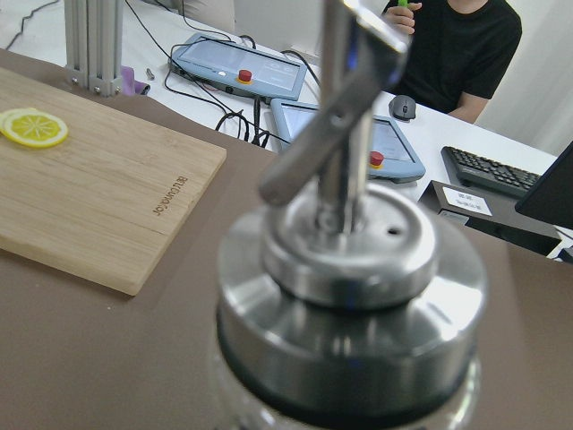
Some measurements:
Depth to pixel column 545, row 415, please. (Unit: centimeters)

37.9 cm

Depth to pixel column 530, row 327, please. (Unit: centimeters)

46.1 cm

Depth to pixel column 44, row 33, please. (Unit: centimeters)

88.2 cm

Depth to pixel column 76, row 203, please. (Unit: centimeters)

38.7 cm

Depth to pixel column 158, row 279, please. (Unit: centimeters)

37.0 cm

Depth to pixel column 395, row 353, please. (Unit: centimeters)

12.2 cm

